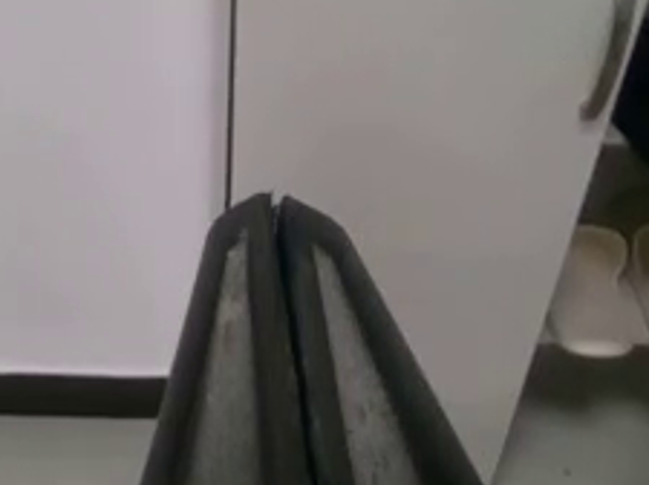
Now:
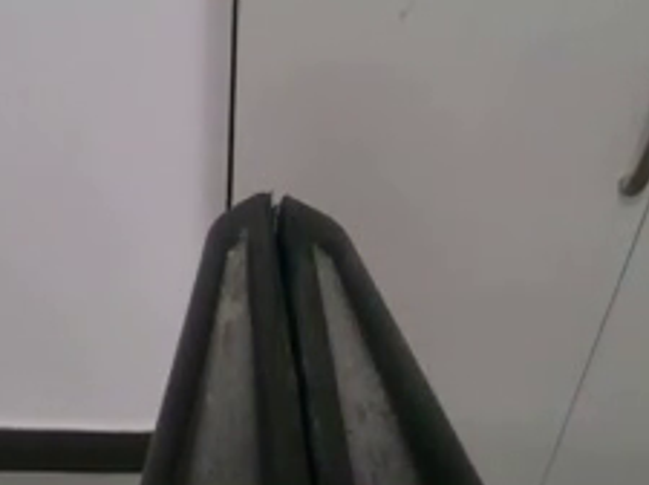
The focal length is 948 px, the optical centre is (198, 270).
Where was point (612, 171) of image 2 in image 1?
[572, 98]
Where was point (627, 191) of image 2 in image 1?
[586, 117]
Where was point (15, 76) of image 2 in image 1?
[35, 31]
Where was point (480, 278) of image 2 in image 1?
[456, 199]
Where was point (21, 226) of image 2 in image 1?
[39, 175]
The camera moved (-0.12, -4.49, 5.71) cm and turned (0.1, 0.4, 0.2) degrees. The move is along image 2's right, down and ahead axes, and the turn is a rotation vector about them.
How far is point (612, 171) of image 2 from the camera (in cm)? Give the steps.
Match in image 1: (572, 98)
Lens distortion: small
With the camera's turn undone = (572, 98) rotated by (-0.1, -0.4, -0.2) degrees = (564, 99)
Disparity in y = 99 − 171 = -72 px
Pixels from centre = 99 − 270 = -171 px
Depth = (focal length × move down − pixels from centre × move ahead) / disparity = (948 × (-4.49) − (-171) × 5.71) / (-72) = (-4256.52 − (-976.41)) / (-72) = -3280.11 / (-72) = 45.6 cm
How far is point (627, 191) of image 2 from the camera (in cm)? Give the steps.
Match in image 1: (586, 117)
Lens distortion: small
With the camera's turn undone = (586, 117) rotated by (-0.1, -0.4, -0.2) degrees = (578, 118)
Disparity in y = 118 − 191 = -73 px
Pixels from centre = 118 − 270 = -152 px
Depth = (focal length × move down − pixels from centre × move ahead) / disparity = (948 × (-4.49) − (-152) × 5.71) / (-73) = (-4256.52 − (-867.92)) / (-73) = -3388.6 / (-73) = 46.4 cm
